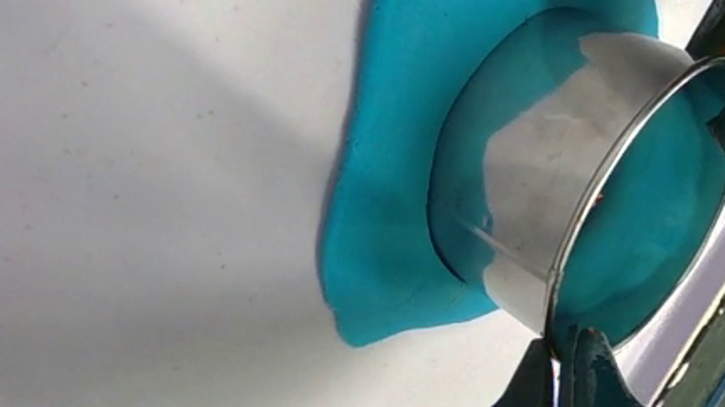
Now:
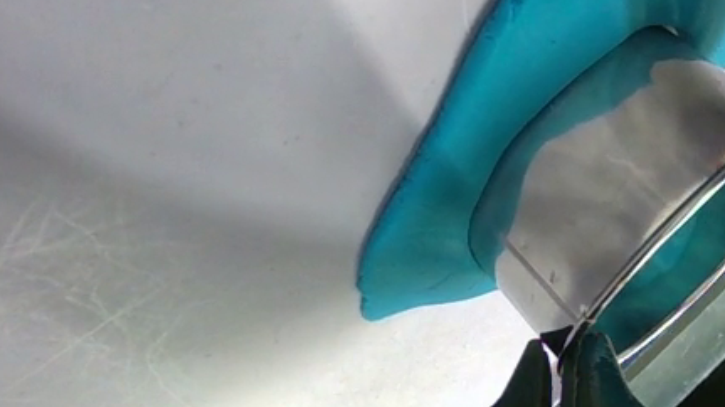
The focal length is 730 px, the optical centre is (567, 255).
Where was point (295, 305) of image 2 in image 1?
[262, 329]
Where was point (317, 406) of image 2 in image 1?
out of view
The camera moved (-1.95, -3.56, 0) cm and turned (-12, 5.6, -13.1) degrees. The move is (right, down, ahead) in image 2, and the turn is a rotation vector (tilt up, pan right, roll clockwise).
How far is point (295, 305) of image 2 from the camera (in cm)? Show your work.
Same point in image 1: (262, 329)
Lens distortion: small
Without the rotation = (262, 329) rotated by (12, -5.6, 13.1) degrees = (179, 93)
Disparity in y = 93 - 305 = -212 px
Pixels from centre = 93 - 255 = -162 px
Depth = (focal length * move down - pixels from centre * move ahead) / disparity = (730 * (-3.56) - (-162) * 0) / (-212) = (-2598.8 - 0) / (-212) = -2598.8 / (-212) = 12.3 cm
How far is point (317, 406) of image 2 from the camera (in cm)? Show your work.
Same point in image 1: out of view, so can't triangulate
Estimated depth: about 15.8 cm
